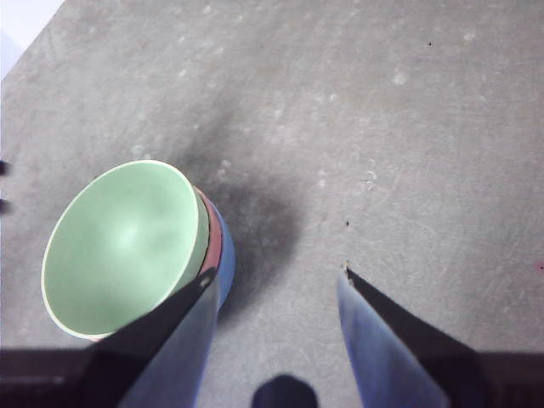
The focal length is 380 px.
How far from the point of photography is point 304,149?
1.405 feet

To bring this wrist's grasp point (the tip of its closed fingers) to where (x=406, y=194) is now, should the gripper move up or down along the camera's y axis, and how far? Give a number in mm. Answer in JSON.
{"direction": "up", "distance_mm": 34}

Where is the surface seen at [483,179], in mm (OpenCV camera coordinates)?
(183, -21, 345)

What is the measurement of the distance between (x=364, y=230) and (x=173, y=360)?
11.50 inches

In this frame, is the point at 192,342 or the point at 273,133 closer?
the point at 192,342

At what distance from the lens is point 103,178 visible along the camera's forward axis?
340 millimetres

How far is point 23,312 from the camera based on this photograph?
456 millimetres

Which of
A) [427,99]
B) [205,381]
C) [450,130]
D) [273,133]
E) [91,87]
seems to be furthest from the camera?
[91,87]

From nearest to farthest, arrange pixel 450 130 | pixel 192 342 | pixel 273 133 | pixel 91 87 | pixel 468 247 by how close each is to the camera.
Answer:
pixel 192 342
pixel 468 247
pixel 450 130
pixel 273 133
pixel 91 87

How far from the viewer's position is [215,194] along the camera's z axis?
44.2 centimetres

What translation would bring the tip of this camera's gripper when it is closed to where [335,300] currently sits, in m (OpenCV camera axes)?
(0.050, 0.061, 0.207)

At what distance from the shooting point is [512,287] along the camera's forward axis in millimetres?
299

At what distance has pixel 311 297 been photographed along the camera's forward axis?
0.349 metres

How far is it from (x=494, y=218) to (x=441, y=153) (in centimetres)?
7.9

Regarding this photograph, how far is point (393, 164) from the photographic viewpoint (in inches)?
15.04

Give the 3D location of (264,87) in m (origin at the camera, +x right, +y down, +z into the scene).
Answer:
(-0.018, -0.150, 0.496)

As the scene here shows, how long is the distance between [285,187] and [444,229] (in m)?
0.163

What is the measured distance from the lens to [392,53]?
17.71 inches

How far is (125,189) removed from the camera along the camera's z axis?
35.2 centimetres

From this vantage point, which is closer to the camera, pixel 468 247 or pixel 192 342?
pixel 192 342

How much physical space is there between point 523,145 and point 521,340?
0.561 ft

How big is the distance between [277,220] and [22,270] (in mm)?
342

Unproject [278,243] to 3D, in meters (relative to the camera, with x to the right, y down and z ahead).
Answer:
(0.000, 0.041, 0.385)

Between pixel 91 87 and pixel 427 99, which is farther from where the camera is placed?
pixel 91 87

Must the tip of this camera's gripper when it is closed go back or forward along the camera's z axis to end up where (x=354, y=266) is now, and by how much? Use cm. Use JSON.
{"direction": "forward", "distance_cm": 21.5}

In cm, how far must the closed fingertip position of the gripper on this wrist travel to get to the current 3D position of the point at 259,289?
24.4

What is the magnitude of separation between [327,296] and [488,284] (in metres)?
0.130
